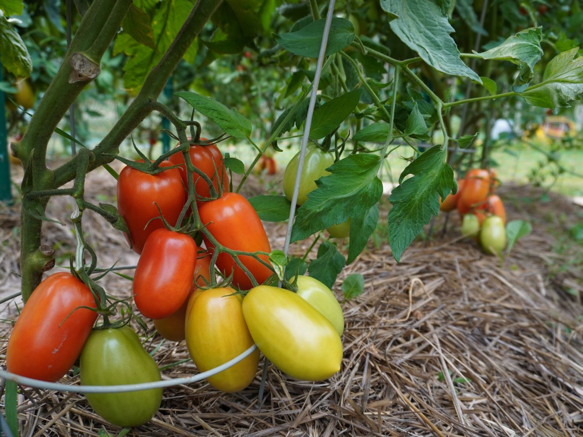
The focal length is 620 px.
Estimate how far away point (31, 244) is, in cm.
44.2
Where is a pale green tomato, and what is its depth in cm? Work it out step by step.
Location: (292, 333)
Endpoints: (249, 292), (334, 373)
Apparent span = √((334 − 249)² + (373 − 292)²) = 117 px
Real span ≈ 7.4 cm
Depth = focal length × real span ÷ apparent span = 620 × 7.4 ÷ 117 = 39.2 cm
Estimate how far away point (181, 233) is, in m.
0.42
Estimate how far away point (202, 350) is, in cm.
41.2
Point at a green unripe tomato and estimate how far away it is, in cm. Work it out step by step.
Location: (116, 370)
Endpoints: (102, 329), (137, 424)
Apparent span = √((137 − 102)² + (424 − 329)²) = 101 px
Real span ≈ 6.7 cm
Depth = focal length × real span ÷ apparent span = 620 × 6.7 ÷ 101 = 41.1 cm
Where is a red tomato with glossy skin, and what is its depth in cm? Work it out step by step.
Location: (51, 328)
Endpoints: (25, 376), (77, 279)
Apparent span = √((77 − 25)² + (376 − 279)²) = 110 px
Real span ≈ 6.9 cm
Depth = focal length × real span ÷ apparent span = 620 × 6.9 ÷ 110 = 38.9 cm
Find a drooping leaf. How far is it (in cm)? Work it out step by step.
Location: (418, 197)
Endpoints: (393, 255), (443, 147)
Apparent span = √((443 − 393)² + (255 − 147)²) = 119 px
Real span ≈ 8.2 cm
Depth = focal length × real span ÷ apparent span = 620 × 8.2 ÷ 119 = 42.7 cm
